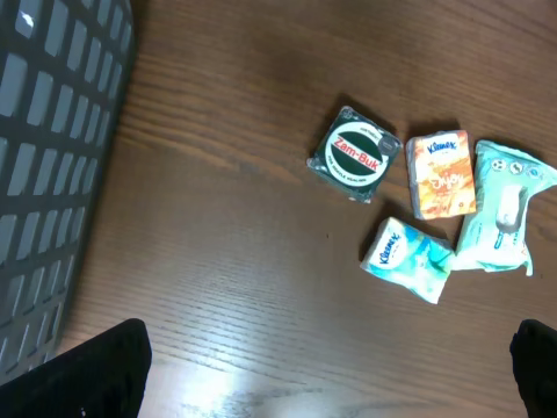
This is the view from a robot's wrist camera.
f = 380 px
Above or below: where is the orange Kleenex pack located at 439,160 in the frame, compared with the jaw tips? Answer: above
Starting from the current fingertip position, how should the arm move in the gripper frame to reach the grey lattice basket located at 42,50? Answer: left 0.134 meters, up 0.062 meters, forward 0.120 meters
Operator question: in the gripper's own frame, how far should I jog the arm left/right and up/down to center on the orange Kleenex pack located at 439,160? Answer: right 0.097 meters, down 0.034 meters
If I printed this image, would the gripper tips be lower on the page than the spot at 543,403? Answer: no
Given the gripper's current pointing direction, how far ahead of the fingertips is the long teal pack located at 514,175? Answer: 0.244 meters
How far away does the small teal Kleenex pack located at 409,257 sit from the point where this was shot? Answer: 0.322 meters
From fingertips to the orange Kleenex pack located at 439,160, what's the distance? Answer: 0.264 meters
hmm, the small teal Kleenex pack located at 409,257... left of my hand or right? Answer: right
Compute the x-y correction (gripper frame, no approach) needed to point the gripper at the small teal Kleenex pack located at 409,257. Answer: right 0.070 meters, down 0.106 meters
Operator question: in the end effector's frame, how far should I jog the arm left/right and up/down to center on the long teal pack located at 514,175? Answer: right 0.167 meters, down 0.048 meters
